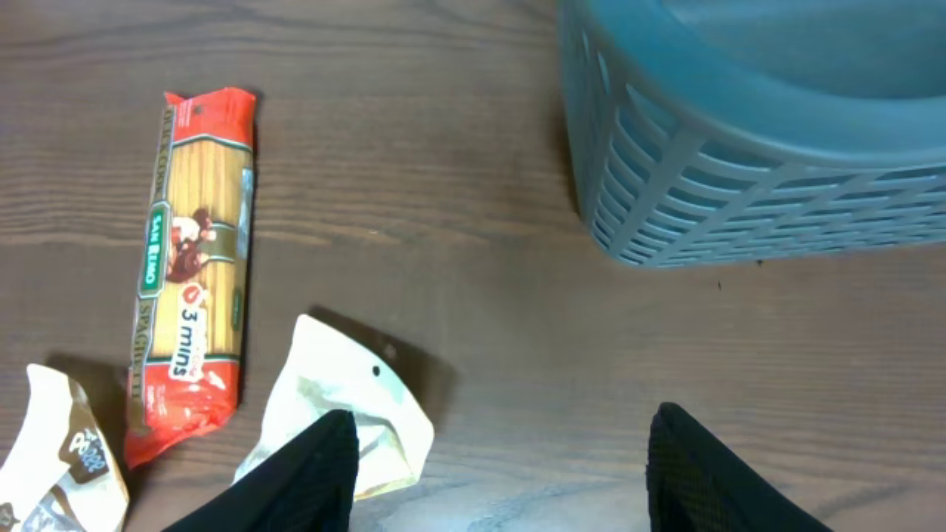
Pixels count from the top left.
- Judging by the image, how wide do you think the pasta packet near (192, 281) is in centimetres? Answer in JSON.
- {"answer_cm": 7.8}
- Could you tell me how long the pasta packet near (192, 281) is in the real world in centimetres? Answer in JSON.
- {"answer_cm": 27.7}
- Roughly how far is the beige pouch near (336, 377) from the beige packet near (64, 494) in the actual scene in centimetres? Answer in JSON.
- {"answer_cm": 18.9}
